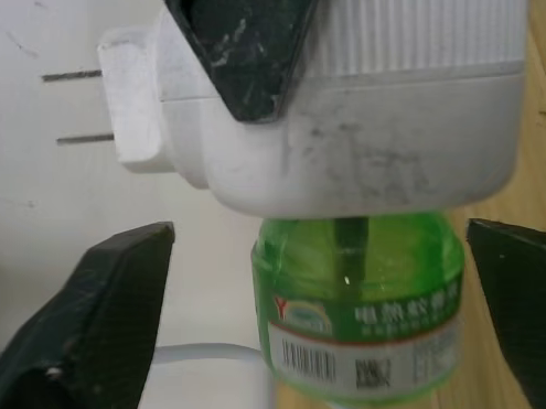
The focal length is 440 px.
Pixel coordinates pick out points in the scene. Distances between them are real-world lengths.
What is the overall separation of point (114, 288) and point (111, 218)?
0.719 feet

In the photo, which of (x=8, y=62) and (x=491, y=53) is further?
(x=8, y=62)

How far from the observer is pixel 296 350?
0.264 ft

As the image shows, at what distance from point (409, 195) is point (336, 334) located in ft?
0.09

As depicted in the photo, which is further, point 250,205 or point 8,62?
point 8,62

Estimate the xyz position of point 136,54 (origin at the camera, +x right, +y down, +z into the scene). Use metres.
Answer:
(-0.021, -0.023, 0.067)

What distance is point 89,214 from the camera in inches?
10.45

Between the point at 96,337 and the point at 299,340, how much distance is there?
35 mm

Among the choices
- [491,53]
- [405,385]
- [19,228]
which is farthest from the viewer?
[19,228]

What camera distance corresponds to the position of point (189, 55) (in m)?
0.06

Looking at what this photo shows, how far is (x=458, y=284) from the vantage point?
77mm

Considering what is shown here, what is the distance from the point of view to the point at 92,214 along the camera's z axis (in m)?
0.27

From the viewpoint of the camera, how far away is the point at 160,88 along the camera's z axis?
0.06m

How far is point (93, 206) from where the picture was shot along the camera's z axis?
268mm

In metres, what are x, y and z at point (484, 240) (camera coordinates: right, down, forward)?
(0.046, 0.008, 0.092)

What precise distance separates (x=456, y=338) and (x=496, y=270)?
0.055ft

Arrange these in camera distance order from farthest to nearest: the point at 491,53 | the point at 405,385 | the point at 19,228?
the point at 19,228
the point at 405,385
the point at 491,53

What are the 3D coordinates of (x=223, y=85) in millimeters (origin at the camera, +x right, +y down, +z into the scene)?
(-7, -16, 59)

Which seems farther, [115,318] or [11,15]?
[11,15]

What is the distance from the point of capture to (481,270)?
0.09m

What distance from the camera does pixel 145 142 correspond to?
0.07 meters

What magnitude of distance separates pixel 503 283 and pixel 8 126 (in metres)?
0.26
